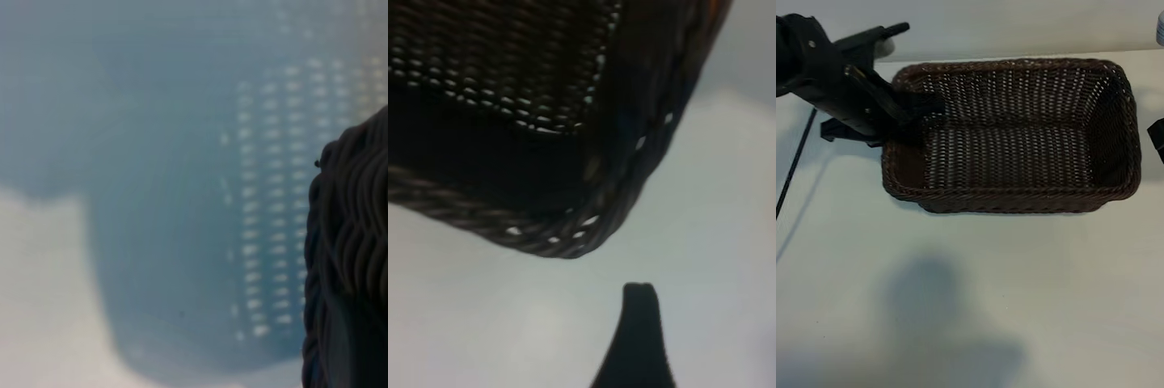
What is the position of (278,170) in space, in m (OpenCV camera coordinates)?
(0.039, -0.011, 0.194)

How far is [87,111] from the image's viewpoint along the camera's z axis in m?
0.162

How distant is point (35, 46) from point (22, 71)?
1.0 centimetres

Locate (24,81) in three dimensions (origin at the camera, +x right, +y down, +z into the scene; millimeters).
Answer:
(-62, -41, 153)

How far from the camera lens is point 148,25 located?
6.51 inches

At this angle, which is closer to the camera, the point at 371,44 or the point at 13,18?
the point at 13,18

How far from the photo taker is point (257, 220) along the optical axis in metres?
0.194

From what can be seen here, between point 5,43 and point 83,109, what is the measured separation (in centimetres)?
3.4

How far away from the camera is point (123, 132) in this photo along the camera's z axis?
167 mm

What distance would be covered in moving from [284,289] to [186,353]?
0.056 metres

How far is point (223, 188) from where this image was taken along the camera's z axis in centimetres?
18.6

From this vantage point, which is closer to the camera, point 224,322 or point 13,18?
point 13,18

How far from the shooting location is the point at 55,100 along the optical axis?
157mm

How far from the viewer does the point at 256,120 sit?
0.612 feet

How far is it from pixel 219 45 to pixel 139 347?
13.4 cm

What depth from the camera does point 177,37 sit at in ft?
0.557

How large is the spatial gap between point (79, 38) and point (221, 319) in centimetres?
13.5

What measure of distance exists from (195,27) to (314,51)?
0.060 m

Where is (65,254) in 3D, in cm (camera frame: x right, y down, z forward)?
(-5.1, 2.4, 16.6)

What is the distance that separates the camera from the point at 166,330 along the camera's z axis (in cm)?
18.6
